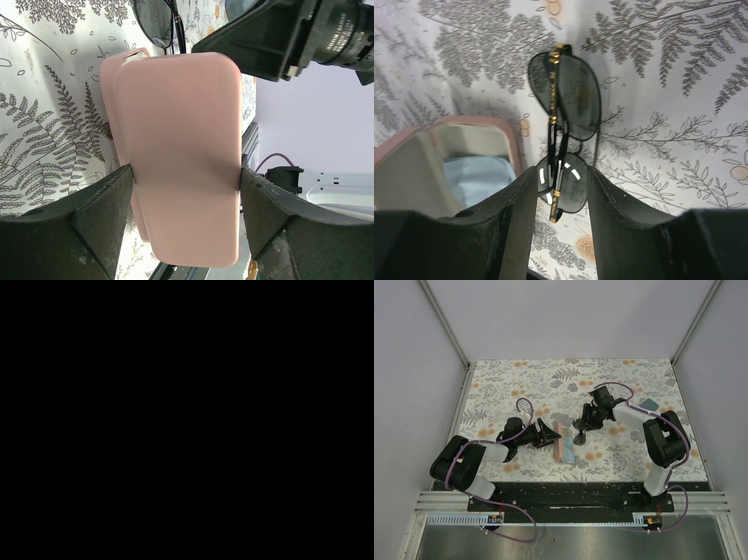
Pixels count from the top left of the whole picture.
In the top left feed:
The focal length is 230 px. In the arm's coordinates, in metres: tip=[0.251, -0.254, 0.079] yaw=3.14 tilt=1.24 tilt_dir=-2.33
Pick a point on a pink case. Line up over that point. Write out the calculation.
Pink case: pixel (176, 129)
Going straight down, the gripper lands at: (184, 171)
Offset right in the image ≈ -0.018 m
Offset up in the image ≈ 0.029 m
Image right, in the arm's axes = (cos(yaw), sin(yaw)) = (cos(3.14), sin(3.14)) = (-1.000, 0.002)
Image up, in the arm's axes = (-sin(yaw), cos(yaw)) = (-0.002, -1.000)
Move = offset right × image right + offset up × image up = -0.018 × (-1.000, 0.002) + 0.029 × (-0.002, -1.000) = (0.018, -0.029) m
New position = tip + move = (0.251, -0.254) + (0.018, -0.029) = (0.269, -0.283) m
Distance to move = √(0.018² + (-0.029)²) = 0.034 m
Lined up before the move (within 0.02 m)? 0.034 ≥ 0.02, so no
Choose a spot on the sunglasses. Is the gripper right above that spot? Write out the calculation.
Sunglasses: pixel (156, 24)
Going straight down, the gripper lands at: (184, 171)
Offset right in the image ≈ 0.068 m (measured parallel to the ground, though from here the point appears left of the landing spot)
Offset up in the image ≈ 0.128 m
Image right, in the arm's axes = (cos(yaw), sin(yaw)) = (cos(3.14), sin(3.14)) = (-1.000, 0.002)
Image up, in the arm's axes = (-sin(yaw), cos(yaw)) = (-0.002, -1.000)
Move = offset right × image right + offset up × image up = 0.068 × (-1.000, 0.002) + 0.128 × (-0.002, -1.000) = (-0.068, -0.128) m
New position = tip + move = (0.251, -0.254) + (-0.068, -0.128) = (0.183, -0.382) m
Distance to move = √((-0.068)² + (-0.128)²) = 0.145 m
Lined up (within 0.02 m)? 0.145 ≥ 0.02, so no
